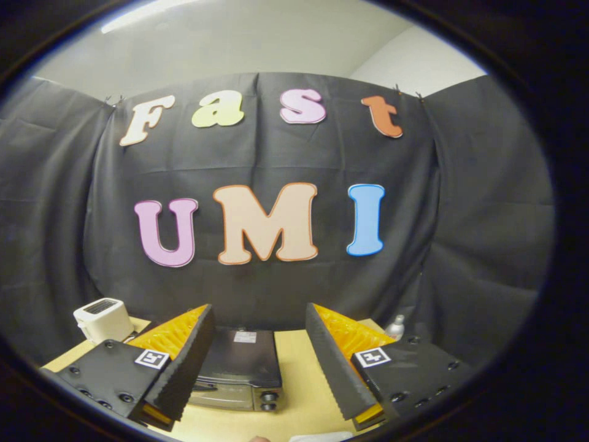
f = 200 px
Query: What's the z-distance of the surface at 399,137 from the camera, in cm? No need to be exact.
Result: Roughly 79 centimetres.
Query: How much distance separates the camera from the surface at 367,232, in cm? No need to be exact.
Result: I'd estimate 76 centimetres.
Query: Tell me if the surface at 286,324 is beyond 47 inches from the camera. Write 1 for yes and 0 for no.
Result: 0
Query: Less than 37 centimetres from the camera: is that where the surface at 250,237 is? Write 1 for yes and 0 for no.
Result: 0
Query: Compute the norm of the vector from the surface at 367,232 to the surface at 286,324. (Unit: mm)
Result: Around 533 millimetres, point to point.
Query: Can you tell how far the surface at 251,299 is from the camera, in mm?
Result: It's about 704 millimetres away.
